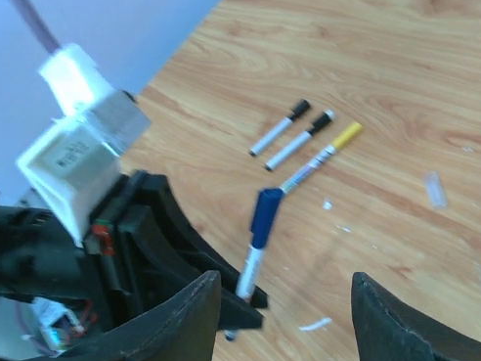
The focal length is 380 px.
From the yellow-capped pen @ (351,132), which vertical direction in the image leads to the blue-capped pen @ (268,201)? Say up or down.
=> Down.
Taking the blue-capped pen @ (268,201) as the reference, is the yellow-capped pen @ (351,132) closer or farther from the camera's point of view?
=> Farther.
Taking the blue-capped pen @ (268,201) as the fixed target, in which direction, right or left, must the yellow-capped pen @ (351,132) travel within the frame?
=> Left.
